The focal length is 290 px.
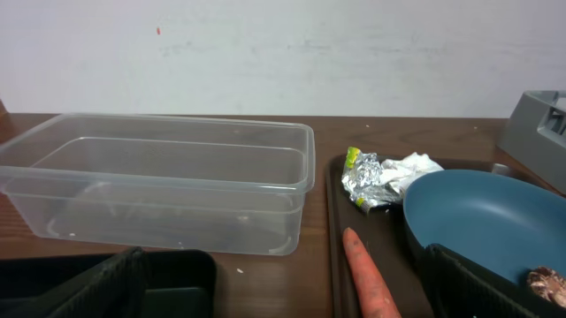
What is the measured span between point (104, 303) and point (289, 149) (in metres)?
0.297

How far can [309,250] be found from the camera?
0.311 metres

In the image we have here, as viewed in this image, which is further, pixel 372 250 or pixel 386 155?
pixel 386 155

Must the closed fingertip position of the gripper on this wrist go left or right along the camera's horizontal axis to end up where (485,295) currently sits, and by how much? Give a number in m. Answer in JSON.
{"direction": "right", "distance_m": 0.048}

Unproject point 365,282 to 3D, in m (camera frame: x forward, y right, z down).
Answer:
(0.252, 0.071, 0.108)

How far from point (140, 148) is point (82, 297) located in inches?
13.90

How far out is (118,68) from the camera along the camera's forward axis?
0.566 m

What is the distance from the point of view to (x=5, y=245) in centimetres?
30.5

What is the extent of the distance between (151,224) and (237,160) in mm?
131

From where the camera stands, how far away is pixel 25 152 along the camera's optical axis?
31.1 cm

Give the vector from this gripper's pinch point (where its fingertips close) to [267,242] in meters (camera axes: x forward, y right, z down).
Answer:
(0.196, -0.017, 0.051)

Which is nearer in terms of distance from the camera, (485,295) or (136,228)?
(485,295)

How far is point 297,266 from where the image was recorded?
0.293 metres

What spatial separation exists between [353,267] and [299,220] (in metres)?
0.067

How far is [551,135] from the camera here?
432 millimetres

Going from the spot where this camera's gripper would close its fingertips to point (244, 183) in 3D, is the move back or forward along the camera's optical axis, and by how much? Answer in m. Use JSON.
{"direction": "forward", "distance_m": 0.153}

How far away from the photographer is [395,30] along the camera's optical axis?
0.540m

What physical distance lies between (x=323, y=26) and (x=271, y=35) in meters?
0.097

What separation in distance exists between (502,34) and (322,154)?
429 millimetres

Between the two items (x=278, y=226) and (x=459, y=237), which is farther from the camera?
(x=459, y=237)

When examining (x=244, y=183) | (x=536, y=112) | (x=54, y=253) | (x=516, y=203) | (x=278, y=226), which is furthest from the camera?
(x=536, y=112)

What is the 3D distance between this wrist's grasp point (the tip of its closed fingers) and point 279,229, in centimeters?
18.8

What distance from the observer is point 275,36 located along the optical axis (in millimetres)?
541

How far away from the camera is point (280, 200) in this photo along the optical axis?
25.5cm

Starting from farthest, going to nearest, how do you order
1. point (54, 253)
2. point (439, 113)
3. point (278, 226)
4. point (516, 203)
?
point (439, 113) → point (516, 203) → point (54, 253) → point (278, 226)

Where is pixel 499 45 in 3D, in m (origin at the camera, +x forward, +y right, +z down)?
(0.558, 0.420, -0.224)

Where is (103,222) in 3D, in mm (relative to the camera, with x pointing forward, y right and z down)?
(291, -186, 64)
